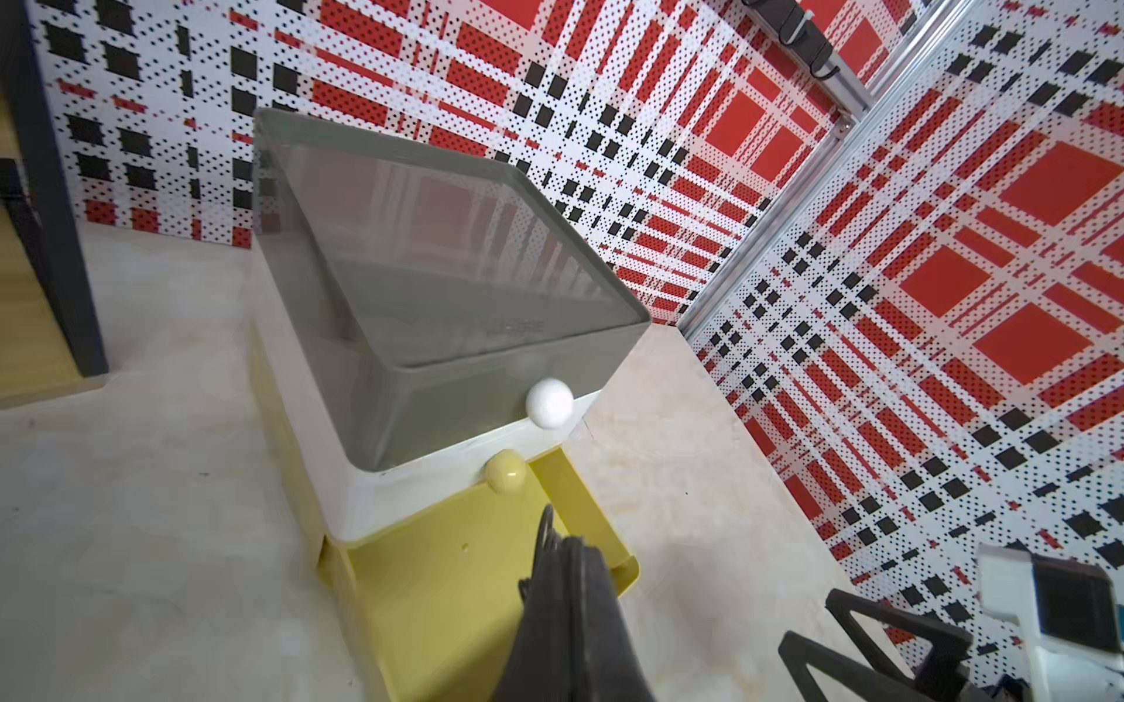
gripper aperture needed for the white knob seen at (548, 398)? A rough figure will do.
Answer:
27 millimetres
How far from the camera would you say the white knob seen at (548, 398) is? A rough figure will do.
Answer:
223 millimetres
